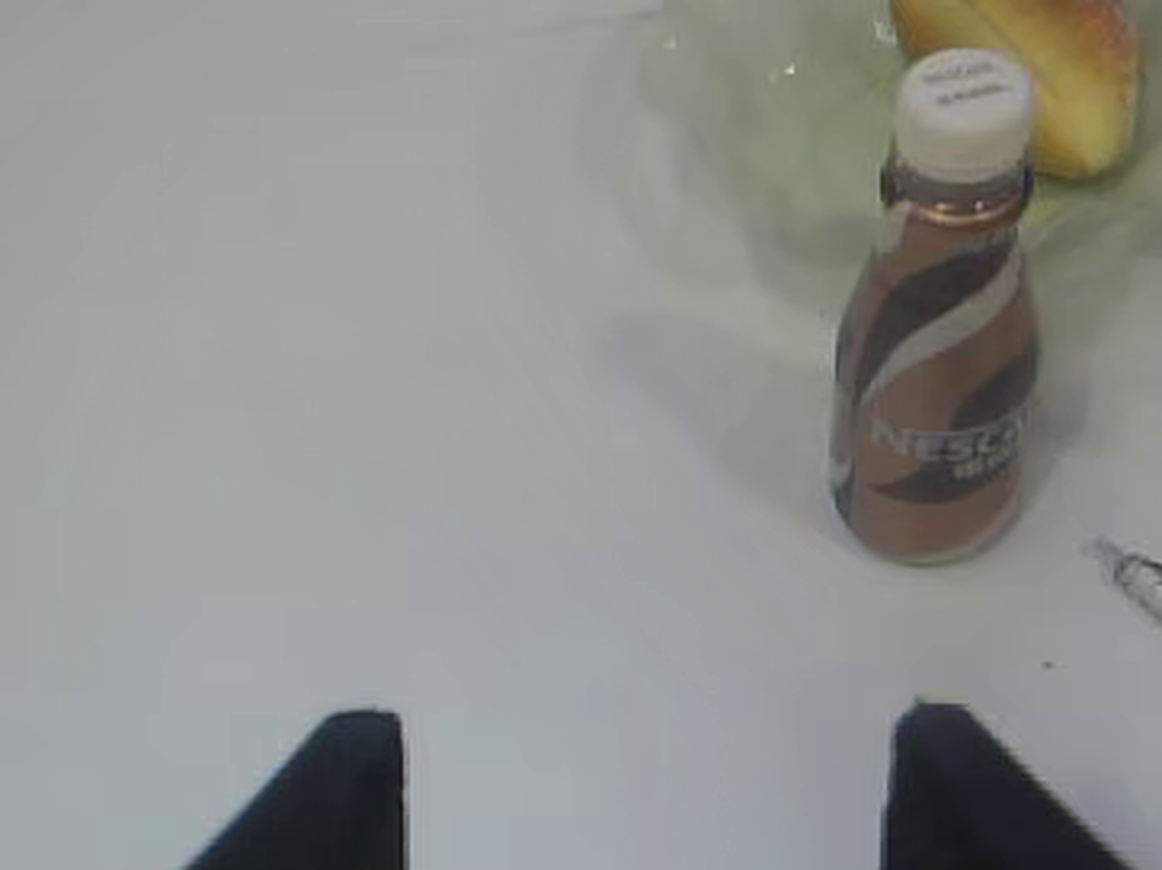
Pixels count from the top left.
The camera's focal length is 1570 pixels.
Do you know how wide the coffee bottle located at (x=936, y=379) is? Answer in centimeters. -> 4.8
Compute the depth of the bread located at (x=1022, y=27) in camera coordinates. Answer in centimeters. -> 55.1
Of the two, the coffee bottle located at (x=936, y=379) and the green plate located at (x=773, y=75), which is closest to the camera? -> coffee bottle
